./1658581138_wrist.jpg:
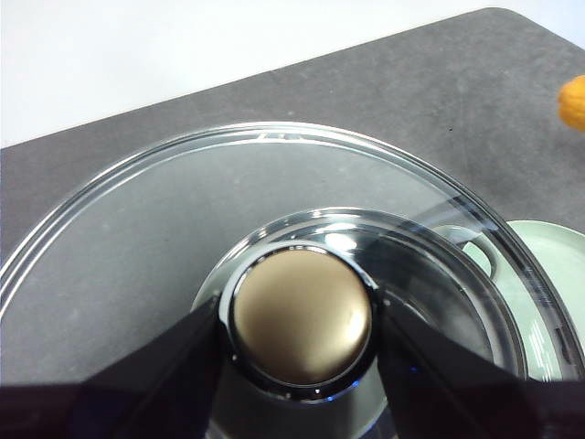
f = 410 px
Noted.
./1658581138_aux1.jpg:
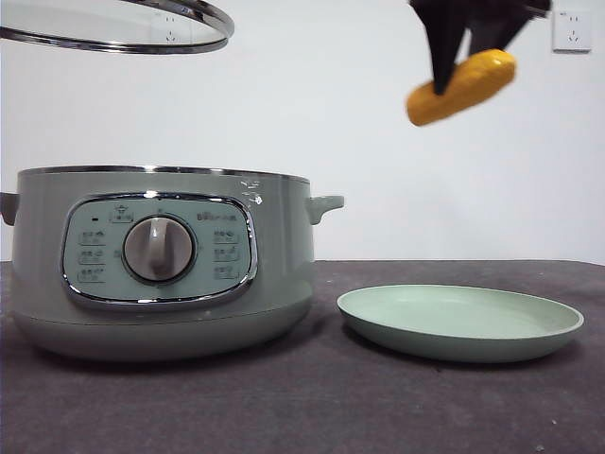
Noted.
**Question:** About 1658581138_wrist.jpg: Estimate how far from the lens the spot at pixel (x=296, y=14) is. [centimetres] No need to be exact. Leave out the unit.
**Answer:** 73

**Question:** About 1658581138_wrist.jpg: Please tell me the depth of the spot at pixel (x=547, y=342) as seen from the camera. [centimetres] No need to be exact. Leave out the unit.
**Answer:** 17

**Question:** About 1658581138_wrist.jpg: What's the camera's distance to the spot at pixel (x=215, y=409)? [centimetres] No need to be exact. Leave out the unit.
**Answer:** 11

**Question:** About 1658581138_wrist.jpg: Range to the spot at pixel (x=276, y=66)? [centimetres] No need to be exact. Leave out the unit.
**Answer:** 78

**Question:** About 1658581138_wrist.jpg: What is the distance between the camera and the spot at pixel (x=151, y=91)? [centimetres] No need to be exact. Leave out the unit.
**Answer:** 69

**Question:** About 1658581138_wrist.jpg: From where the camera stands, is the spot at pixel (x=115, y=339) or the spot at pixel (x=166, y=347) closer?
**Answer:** spot at pixel (x=166, y=347)

